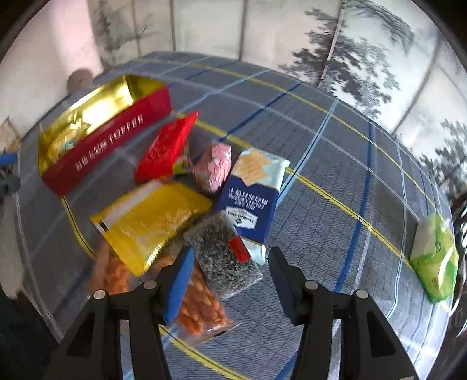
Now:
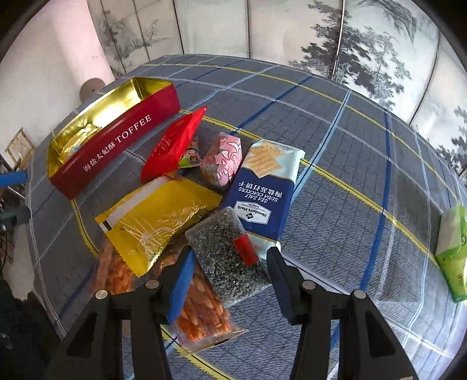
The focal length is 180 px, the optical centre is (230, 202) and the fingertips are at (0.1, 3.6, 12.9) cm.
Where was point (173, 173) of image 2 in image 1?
[167, 177]
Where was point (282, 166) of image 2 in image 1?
[269, 175]
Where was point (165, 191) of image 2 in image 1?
[160, 195]
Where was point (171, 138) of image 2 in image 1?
[165, 142]
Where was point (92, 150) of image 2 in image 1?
[84, 148]
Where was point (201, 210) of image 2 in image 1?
[193, 214]
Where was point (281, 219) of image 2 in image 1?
[266, 225]
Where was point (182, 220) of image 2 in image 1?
[176, 224]
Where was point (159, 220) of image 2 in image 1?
[154, 223]
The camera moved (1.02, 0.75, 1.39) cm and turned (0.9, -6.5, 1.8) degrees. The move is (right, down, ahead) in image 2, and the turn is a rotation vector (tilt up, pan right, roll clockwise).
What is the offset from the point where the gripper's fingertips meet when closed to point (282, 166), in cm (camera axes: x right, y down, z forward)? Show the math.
Same point in image 1: (269, 175)
Lens distortion: small
Without the rotation = (269, 175) rotated by (-0.9, 6.5, -1.8) degrees = (290, 176)
Shift in y = 176 - 166 = 10 px
Pixels from centre = 176 - 202 = -26 px
Depth = (focal length * move down - pixels from centre * move ahead) / shift = (180 * 0.75 - (-26) * 1.39) / 10 = (135 - (-36.14)) / 10 = 171.14 / 10 = 17.1 cm
Right of the camera ≈ 5.2 cm
Down from the camera ≈ -3.6 cm
From the fingertips = (right, down, depth) - fingertips = (5.2, -3.6, 17.1) - (0.1, 3.6, 12.9) = (5.1, -7.2, 4.2) cm
Is that point where the fingertips would close? no
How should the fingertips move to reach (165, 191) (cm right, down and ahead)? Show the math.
Same point in image 1: (160, 195)
Lens distortion: small
Without the rotation = (160, 195) rotated by (-0.9, 6.5, -1.8) degrees = (182, 200)
Shift in x = 182 - 165 = 17 px
Pixels from centre = 182 - 230 = -48 px
Depth = (focal length * move right - pixels from centre * move ahead) / shift = (180 * 1.02 - (-48) * 1.39) / 17 = (183.6 - (-66.72)) / 17 = 250.32 / 17 = 14.7 cm
Right of the camera ≈ -5.6 cm
Down from the camera ≈ -0.9 cm
From the fingertips = (right, down, depth) - fingertips = (-5.6, -0.9, 14.7) - (0.1, 3.6, 12.9) = (-5.7, -4.5, 1.8) cm
Is that point where the fingertips would close? no
